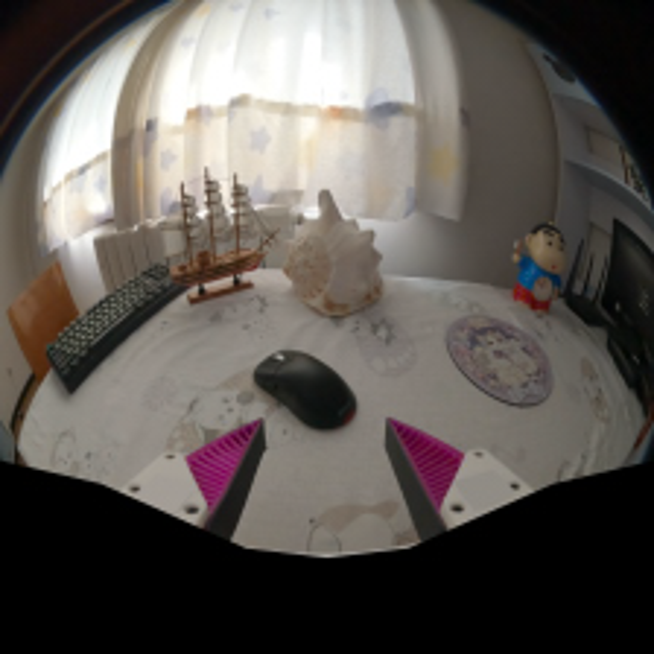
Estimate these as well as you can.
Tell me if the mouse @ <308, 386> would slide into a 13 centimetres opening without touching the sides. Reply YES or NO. YES.
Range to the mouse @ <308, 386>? 25.5 centimetres.
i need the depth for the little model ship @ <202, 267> 39.9 centimetres.
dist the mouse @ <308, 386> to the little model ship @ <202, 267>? 29.4 centimetres.
